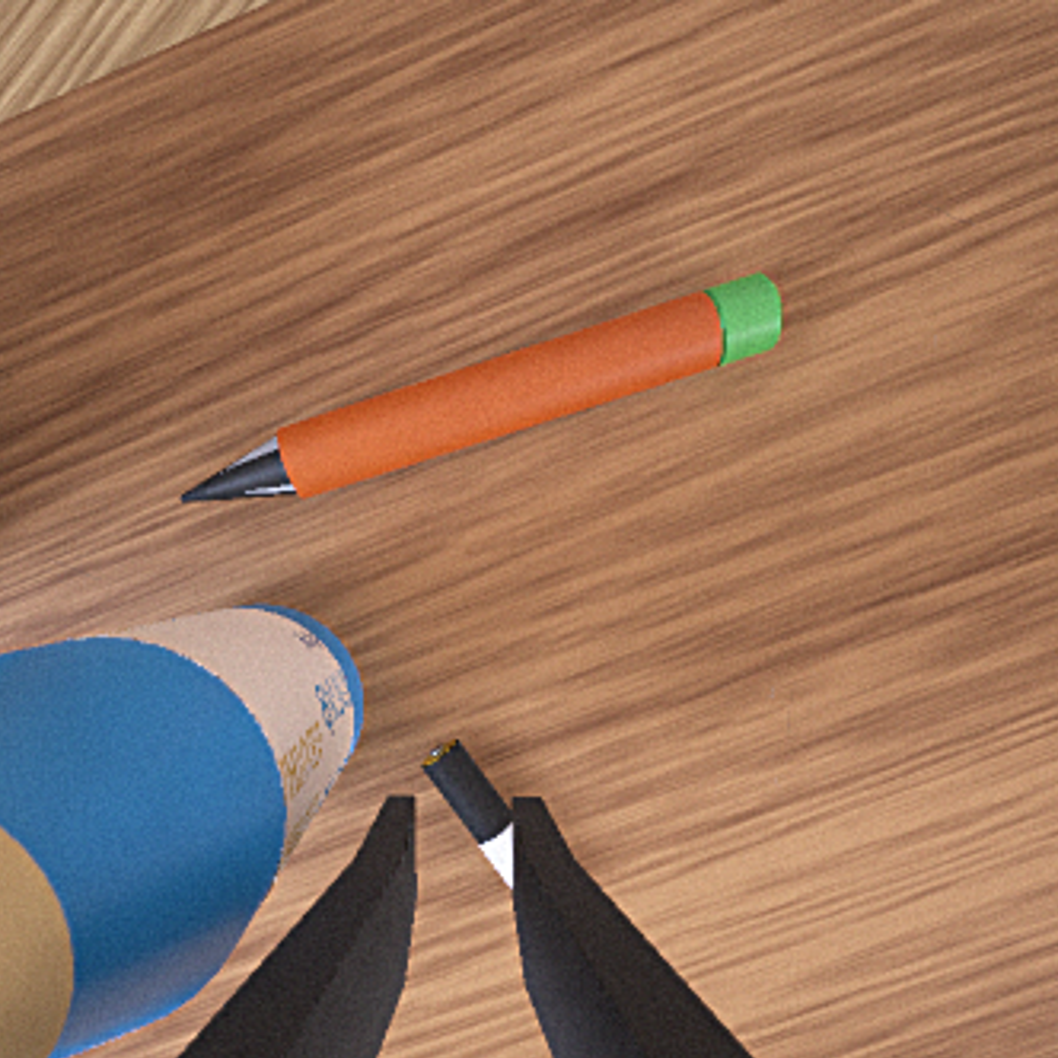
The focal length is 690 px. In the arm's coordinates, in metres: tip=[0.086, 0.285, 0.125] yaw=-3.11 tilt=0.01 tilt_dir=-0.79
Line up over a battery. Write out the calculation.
Battery: at (473, 801)
Spot straight below the gripper: (464, 798)
Gap right in the picture ≈ 0.002 m
Gap up in the picture ≈ 0.000 m
Picture right, in the arm's axes = (cos(yaw), sin(yaw)) = (cos(-3.11), sin(-3.11)) = (-1.000, -0.032)
Picture up, in the arm's axes = (-sin(yaw), cos(yaw)) = (0.032, -1.000)
Move = gap right · picture right + gap up · picture up = 0.002 · (-1.000, -0.032) + 0.000 · (0.032, -1.000) = (-0.002, 0.000) m
Goal = tip + move = (0.086, 0.285) + (-0.002, 0.000) = (0.084, 0.285) m
Distance to move = √((-0.002)² + 0.000²) = 0.002 m
Lined up already (within 0.02 m)? 0.002 < 0.02, so yes
